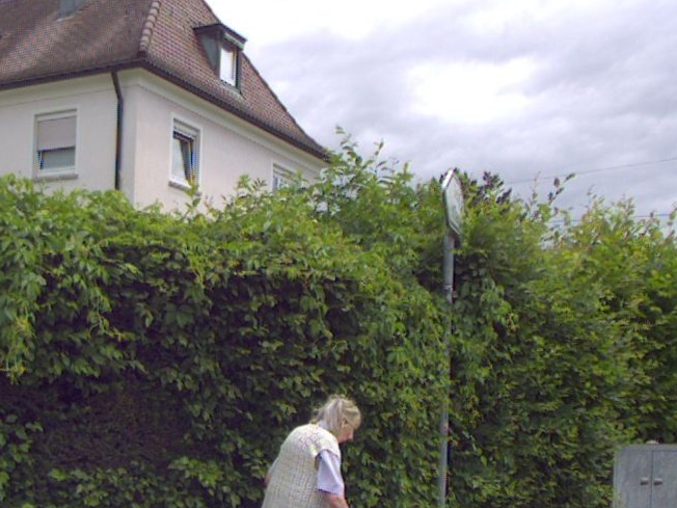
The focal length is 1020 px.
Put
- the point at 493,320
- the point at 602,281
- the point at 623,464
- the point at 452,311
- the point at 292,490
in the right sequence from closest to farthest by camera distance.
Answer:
the point at 292,490, the point at 452,311, the point at 493,320, the point at 623,464, the point at 602,281

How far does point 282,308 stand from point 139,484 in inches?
56.2

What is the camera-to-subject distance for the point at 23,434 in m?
5.39

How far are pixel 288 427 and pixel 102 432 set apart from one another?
1.07 meters

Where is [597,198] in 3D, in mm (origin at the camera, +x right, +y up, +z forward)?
(2372, 453, 10585)

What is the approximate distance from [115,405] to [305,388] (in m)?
1.42

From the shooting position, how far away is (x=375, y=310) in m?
7.05

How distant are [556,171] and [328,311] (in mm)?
3084

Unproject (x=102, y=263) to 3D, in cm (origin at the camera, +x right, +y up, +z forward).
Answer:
(-130, -3, 558)

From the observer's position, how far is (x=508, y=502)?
8.55m

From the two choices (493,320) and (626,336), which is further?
(626,336)

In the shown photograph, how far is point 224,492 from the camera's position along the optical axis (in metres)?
6.11

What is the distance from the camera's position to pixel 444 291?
7994mm

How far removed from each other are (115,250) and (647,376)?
247 inches

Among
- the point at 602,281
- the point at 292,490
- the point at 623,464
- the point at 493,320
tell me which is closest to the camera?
the point at 292,490

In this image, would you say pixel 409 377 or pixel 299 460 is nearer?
pixel 299 460

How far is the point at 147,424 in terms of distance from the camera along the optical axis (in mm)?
5867

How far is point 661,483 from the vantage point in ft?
32.0

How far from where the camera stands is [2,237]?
506 cm

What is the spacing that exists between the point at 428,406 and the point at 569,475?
2.04 metres

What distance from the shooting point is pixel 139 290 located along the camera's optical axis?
5.87 m

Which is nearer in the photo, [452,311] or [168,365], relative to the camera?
[168,365]

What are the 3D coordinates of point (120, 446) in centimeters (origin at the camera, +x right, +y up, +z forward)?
(-125, -106, 577)
